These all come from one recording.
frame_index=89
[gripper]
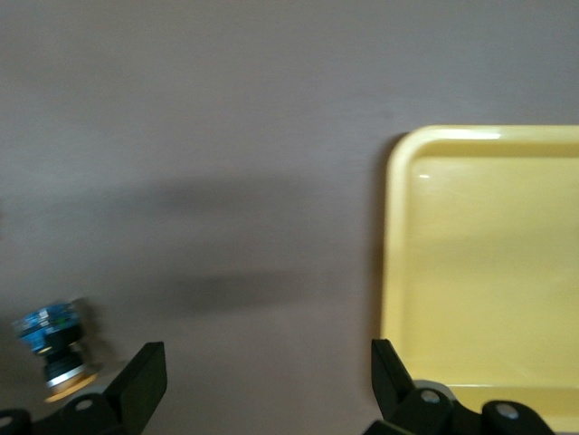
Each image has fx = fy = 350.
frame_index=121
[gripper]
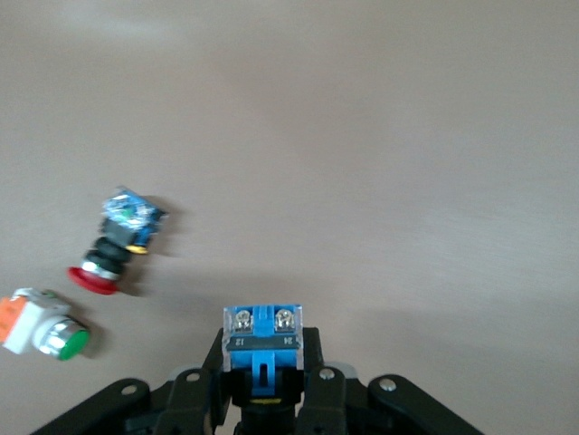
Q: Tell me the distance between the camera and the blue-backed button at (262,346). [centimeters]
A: Approx. 12.1 cm.
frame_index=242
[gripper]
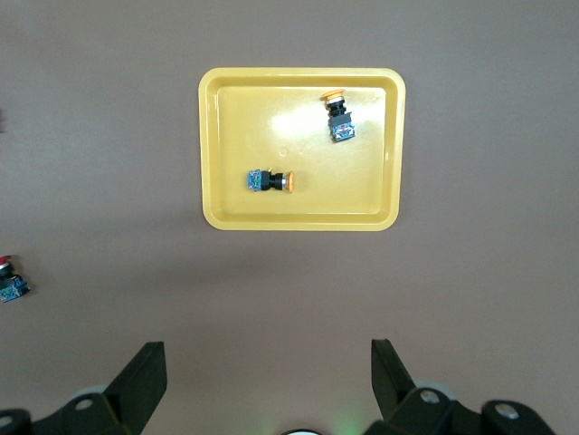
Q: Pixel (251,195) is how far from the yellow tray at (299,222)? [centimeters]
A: Approx. 9.8 cm.
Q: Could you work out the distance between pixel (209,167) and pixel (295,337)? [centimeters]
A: Approx. 35.2 cm.
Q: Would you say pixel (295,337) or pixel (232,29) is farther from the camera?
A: Pixel (295,337).
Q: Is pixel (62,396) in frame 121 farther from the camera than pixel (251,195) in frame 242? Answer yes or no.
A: No.
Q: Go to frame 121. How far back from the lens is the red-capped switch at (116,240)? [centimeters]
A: Approx. 26.0 cm.
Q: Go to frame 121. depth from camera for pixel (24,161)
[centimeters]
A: Approx. 31.4 cm.
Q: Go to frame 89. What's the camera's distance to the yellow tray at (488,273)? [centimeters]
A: Approx. 31.5 cm.
